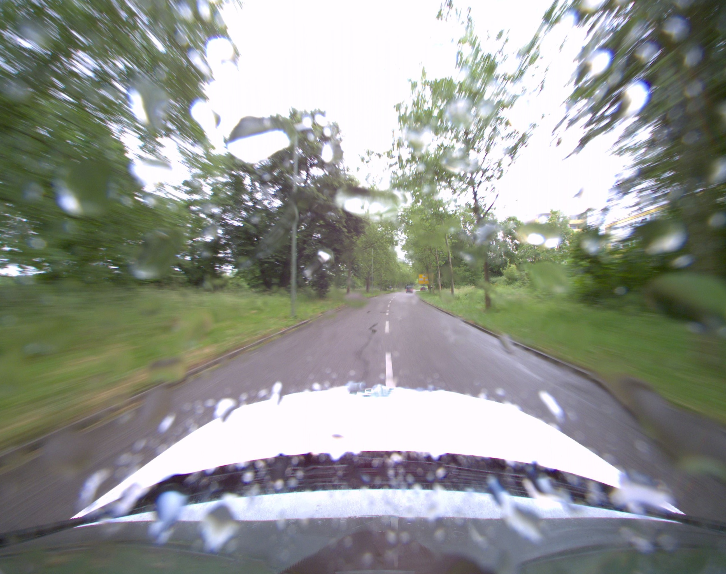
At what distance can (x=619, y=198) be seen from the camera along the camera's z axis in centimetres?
1025

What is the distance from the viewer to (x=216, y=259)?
22.7 metres

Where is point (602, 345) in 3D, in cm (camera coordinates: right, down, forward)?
(542, 136, 627)

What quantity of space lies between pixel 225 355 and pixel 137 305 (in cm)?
579

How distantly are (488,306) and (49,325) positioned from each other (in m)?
15.5

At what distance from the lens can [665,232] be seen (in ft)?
24.5

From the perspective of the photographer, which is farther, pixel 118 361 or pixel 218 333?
pixel 218 333

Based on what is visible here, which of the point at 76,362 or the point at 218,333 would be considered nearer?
the point at 76,362

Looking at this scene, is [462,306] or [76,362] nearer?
[76,362]

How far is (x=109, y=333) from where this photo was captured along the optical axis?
6.36 metres

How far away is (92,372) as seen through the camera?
4.07m

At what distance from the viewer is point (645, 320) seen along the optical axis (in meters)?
7.77

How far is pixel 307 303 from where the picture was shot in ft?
61.1

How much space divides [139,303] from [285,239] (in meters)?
12.5

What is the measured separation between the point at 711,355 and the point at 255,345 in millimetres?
9083

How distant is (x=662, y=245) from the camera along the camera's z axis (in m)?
8.46

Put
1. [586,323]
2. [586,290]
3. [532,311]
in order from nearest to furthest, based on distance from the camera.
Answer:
1. [586,323]
2. [532,311]
3. [586,290]

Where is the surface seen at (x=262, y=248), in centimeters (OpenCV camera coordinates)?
(-800, -279, 2063)

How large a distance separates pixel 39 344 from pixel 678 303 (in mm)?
16808

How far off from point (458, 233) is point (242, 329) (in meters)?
46.2

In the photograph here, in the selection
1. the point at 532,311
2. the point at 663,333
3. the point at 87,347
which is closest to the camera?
the point at 87,347

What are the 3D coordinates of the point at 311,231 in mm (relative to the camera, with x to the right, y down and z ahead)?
(-4550, -4296, 21892)

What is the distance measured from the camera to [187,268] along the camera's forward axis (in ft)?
103
